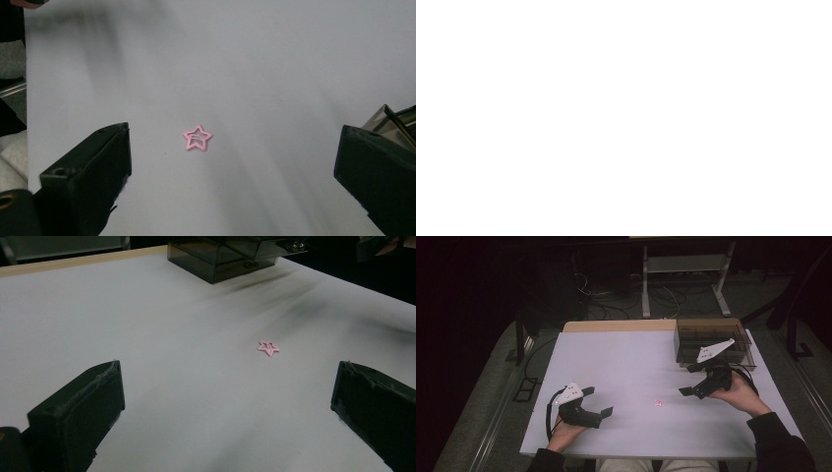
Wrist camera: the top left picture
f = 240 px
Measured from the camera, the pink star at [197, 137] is 228 mm away.
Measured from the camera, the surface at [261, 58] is 269 mm away.
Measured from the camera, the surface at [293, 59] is 263 mm away.
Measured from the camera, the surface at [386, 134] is 114 mm away.
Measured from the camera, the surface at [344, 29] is 275 mm away.
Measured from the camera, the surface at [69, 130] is 252 mm away.
